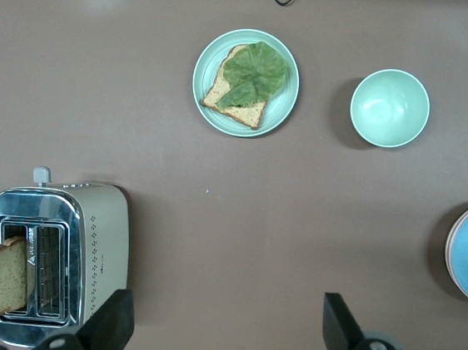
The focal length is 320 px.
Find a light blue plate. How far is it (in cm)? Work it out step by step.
Location: (281, 105)
Opposite edges: (245, 29), (245, 136)
Apparent span = 136 - 29 = 107 px
Physical span ≈ 20.2 cm
Distance from the camera = focal length · physical span / apparent span = 320 · 20.2 / 107 = 60.4 cm
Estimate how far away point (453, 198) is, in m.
0.607
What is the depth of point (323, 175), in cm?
62.2
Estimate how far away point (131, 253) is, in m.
0.653
